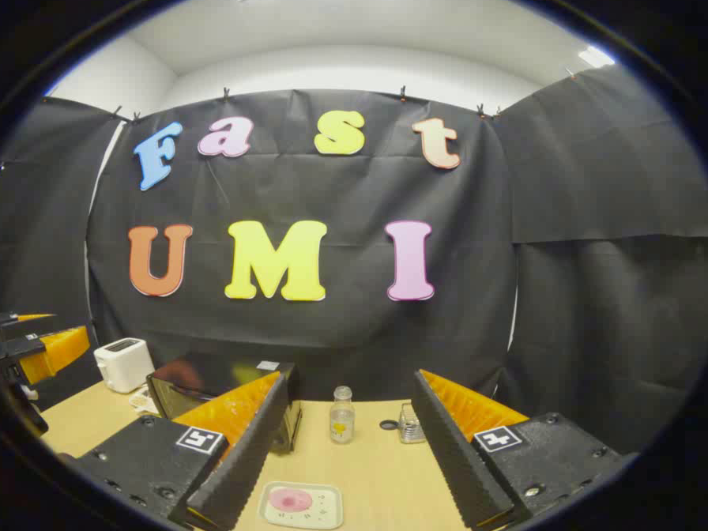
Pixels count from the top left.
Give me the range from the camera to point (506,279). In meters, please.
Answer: The camera is 0.876 meters from point (506,279).
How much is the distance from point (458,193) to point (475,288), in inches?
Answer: Just about 16.3 inches.
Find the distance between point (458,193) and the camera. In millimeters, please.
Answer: I'd estimate 881 millimeters.
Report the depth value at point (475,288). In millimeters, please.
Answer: Depth: 873 millimeters.
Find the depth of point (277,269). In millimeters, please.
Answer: Approximately 832 millimeters.
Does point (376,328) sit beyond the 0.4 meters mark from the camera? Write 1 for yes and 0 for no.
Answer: 1
